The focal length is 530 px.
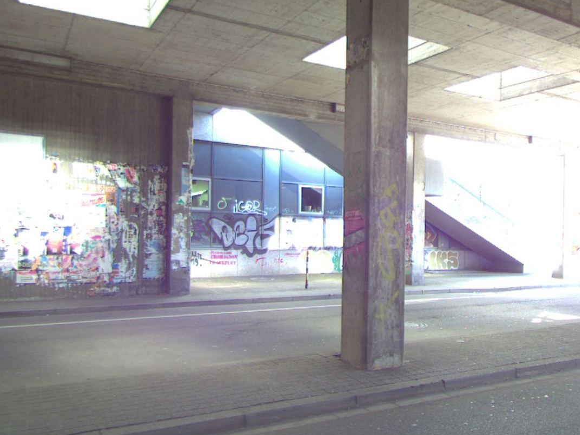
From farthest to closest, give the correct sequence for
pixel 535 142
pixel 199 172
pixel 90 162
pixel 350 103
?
pixel 535 142
pixel 199 172
pixel 90 162
pixel 350 103

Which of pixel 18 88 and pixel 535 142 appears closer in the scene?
pixel 18 88

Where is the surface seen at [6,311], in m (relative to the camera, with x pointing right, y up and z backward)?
(-5.14, -1.66, -10.29)

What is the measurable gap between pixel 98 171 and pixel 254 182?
240 inches

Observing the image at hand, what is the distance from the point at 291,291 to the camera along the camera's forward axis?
510 inches

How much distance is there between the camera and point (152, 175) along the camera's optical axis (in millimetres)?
12744

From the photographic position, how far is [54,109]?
468 inches

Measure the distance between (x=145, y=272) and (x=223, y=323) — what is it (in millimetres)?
4456

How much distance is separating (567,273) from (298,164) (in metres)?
10.8

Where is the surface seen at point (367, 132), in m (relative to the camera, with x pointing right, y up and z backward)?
(0.78, 0.82, -5.30)

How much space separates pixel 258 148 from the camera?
17.6m

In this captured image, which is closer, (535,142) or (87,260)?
(87,260)

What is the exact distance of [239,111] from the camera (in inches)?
681

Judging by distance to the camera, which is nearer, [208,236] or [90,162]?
[90,162]

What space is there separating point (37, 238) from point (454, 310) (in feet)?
28.4

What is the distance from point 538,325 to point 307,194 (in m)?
17.2

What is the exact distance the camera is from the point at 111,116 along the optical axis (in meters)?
12.4

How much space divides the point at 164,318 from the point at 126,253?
3576 millimetres

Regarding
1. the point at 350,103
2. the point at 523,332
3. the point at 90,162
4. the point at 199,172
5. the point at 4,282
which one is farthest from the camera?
the point at 199,172

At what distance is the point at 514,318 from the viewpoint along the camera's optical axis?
906 centimetres

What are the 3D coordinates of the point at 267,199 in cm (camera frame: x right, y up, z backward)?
(-70, 57, -1776)

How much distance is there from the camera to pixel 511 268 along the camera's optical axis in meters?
20.5

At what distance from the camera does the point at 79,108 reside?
12.1 meters
